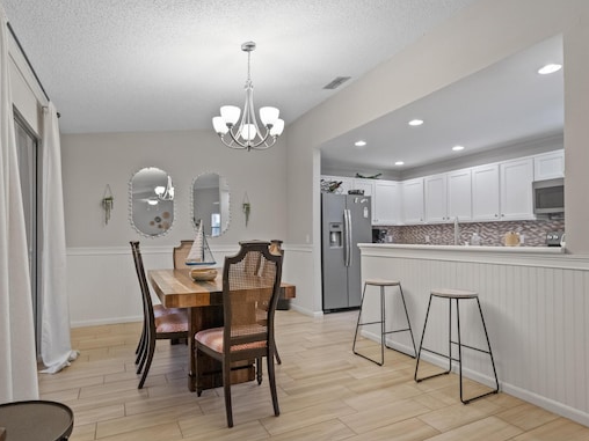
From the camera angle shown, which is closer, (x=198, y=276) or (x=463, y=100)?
(x=198, y=276)

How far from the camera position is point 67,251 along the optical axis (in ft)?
15.7

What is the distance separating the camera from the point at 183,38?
3010 millimetres

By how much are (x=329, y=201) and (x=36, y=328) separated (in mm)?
3773

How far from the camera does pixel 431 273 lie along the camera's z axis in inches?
133

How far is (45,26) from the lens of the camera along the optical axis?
8.72 feet

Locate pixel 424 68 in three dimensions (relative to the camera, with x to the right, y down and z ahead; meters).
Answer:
(1.12, -1.31, 3.33)

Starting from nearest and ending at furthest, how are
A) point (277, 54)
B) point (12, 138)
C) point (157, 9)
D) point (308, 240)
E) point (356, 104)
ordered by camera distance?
1. point (12, 138)
2. point (157, 9)
3. point (277, 54)
4. point (356, 104)
5. point (308, 240)

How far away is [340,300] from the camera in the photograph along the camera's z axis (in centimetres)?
553

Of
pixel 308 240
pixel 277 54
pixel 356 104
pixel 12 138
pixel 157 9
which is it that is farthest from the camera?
pixel 308 240

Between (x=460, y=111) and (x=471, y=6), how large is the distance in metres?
1.11

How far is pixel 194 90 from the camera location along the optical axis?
4088 mm

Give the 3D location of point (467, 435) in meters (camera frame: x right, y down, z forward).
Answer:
(0.97, 1.21, 2.13)

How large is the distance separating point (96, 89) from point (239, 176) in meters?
2.31

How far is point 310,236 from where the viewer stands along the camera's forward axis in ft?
17.4

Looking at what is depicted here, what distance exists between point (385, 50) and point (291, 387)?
119 inches

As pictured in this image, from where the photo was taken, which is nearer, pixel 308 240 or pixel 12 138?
pixel 12 138

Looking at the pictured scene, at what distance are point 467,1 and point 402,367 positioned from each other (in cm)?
292

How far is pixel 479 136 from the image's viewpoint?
4.85m

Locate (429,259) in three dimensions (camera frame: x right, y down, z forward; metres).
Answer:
(1.19, 0.35, 3.39)

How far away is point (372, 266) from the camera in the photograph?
13.5 feet

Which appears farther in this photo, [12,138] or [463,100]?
[463,100]

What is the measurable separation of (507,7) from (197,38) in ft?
7.42
